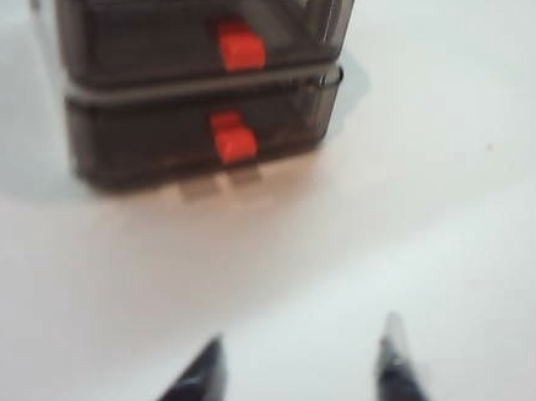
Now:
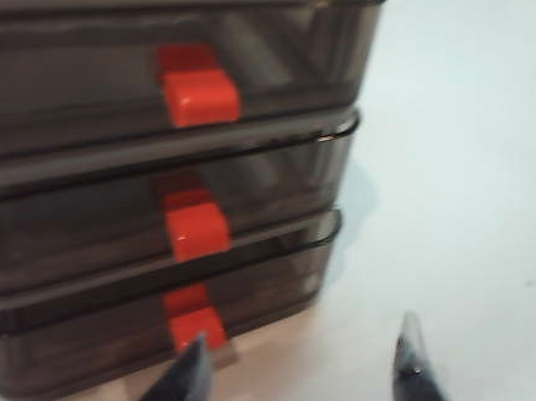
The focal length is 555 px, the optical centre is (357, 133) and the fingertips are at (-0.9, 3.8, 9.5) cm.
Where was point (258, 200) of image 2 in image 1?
[281, 48]
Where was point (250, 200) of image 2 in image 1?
[275, 47]
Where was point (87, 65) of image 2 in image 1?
out of view
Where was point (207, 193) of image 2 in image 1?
[248, 27]
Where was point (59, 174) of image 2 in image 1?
out of view
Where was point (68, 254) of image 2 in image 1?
[145, 63]
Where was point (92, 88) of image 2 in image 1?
out of view
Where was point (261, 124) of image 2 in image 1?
out of view
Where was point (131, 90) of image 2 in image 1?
out of view
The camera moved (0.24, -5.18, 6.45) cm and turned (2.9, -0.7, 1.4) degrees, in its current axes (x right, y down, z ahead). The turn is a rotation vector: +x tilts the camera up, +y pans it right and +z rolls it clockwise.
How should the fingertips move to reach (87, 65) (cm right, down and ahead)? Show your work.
Match in image 1: out of view, so can't triangulate
Depth ≈ 13.8 cm
Right of the camera = (x − centre x) × depth / focal length = (87 − 357) × 13.8 / 555 = -6.7 cm
Down from the camera = (y − centre y) × depth / focal length = (65 − 133) × 13.8 / 555 = -1.7 cm
From the fingertips = (right, down, depth) − fingertips = (-6.7, -1.7, 13.8) − (-0.9, 3.8, 9.5) = (-5.8, -5.5, 4.3) cm
Would the fingertips close on that exact spot? no
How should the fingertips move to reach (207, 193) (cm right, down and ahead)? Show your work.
Match in image 1: (248, 27)
Lens distortion: small
Corrected for the turn = (248, 27) rotated by (-2.9, 0.7, -1.4) degrees = (254, 59)
Disparity in y = 59 − 193 = -134 px
Pixels from centre = 59 − 133 = -74 px
Depth = (focal length × move down − pixels from centre × move ahead) / disparity = (555 × (-5.18) − (-74) × 6.45) / (-134) = (-2874.9 − (-477.3)) / (-134) = -2397.6 / (-134) = 17.9 cm
Right of the camera = (x − centre x) × depth / focal length = (207 − 357) × 17.9 / 555 = -4.8 cm
Down from the camera = (y − centre y) × depth / focal length = (193 − 133) × 17.9 / 555 = 1.9 cm
From the fingertips = (right, down, depth) − fingertips = (-4.8, 1.9, 17.9) − (-0.9, 3.8, 9.5) = (-3.9, -1.9, 8.4) cm
Would the fingertips close on that exact spot? no
